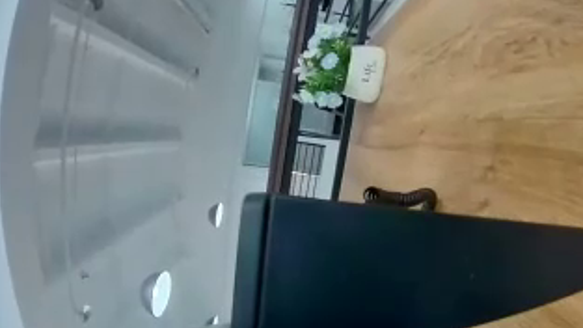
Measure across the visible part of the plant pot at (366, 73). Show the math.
Real size ≈ 12.1 cm
Opposite edges: (360, 101), (370, 46)
Size in pixels = √((370 − 360)² + (101 − 46)²) = 56 px
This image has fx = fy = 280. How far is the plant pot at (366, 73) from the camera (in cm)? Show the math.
Depth = focal length × real size ÷ size in pixels = 280 × 12.1 ÷ 56 = 60.5 cm
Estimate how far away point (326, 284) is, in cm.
7.4
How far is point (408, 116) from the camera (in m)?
0.422
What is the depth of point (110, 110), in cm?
297.8
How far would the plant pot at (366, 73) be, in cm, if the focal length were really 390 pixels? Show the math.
Depth = focal length × real size ÷ size in pixels = 390 × 12.1 ÷ 56 = 84.3 cm
